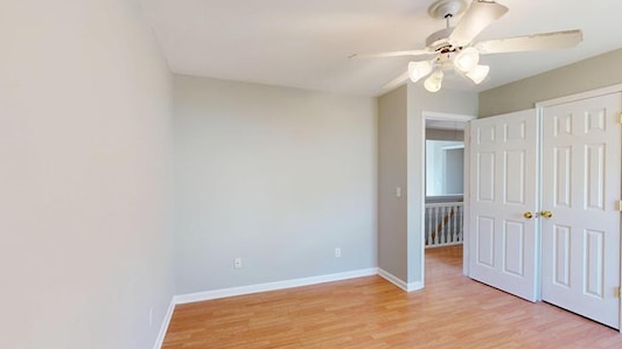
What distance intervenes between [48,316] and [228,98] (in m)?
2.66

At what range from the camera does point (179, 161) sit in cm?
306

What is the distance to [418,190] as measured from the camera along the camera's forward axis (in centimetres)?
328

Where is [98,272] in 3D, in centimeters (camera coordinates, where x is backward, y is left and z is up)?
(-120, 85, -40)

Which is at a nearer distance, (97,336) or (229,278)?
(97,336)

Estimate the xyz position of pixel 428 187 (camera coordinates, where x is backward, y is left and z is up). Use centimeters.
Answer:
(-667, -280, -30)

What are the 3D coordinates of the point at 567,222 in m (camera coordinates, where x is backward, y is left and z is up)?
(-2.66, -2.47, -0.46)

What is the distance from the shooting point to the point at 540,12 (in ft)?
5.85

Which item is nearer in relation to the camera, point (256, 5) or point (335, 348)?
point (256, 5)

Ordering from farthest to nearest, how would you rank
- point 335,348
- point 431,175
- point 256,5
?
point 431,175, point 335,348, point 256,5

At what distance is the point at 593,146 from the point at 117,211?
363cm

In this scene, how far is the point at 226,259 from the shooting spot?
10.5 feet

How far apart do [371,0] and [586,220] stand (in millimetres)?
2722

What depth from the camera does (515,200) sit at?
3061 mm

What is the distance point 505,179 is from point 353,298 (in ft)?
7.11

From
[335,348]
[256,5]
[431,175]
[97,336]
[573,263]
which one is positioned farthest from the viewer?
[431,175]

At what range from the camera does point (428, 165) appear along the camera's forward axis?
6.75m

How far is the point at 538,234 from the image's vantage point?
2896 millimetres

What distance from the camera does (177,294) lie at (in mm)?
3071

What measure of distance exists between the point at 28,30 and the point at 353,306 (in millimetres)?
2971

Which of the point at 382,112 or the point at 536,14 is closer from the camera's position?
the point at 536,14

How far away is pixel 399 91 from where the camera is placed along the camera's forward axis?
3.38 meters

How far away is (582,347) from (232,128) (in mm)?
3656
